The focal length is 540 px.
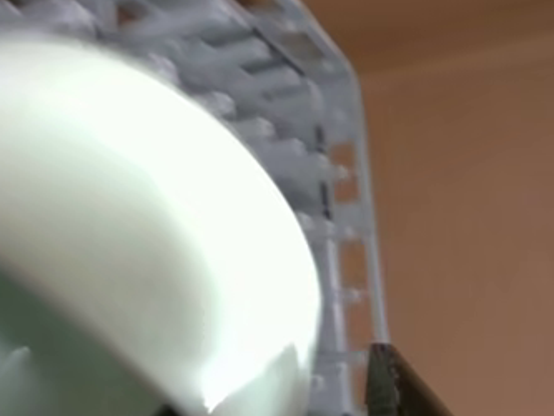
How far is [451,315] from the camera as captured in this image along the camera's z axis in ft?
1.92

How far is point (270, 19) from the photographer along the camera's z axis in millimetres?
375

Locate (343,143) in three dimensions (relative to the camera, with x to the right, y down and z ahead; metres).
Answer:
(0.065, -0.063, 0.520)

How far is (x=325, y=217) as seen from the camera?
498 mm

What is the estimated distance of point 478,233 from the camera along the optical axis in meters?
0.58

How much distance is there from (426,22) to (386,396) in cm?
52.5

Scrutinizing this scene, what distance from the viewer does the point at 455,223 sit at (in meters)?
0.59

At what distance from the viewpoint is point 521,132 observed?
1.868ft

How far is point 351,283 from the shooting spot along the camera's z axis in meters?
0.51

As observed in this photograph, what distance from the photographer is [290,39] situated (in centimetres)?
40.7

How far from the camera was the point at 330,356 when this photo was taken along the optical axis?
49.6 cm

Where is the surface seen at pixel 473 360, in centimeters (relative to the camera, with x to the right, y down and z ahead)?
(20.9, 16.1, 57.4)

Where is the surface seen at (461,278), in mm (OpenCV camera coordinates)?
(201, 76, 583)

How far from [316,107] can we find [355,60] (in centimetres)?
13.5

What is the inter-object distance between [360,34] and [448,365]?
36.4cm

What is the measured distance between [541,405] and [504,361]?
53 millimetres
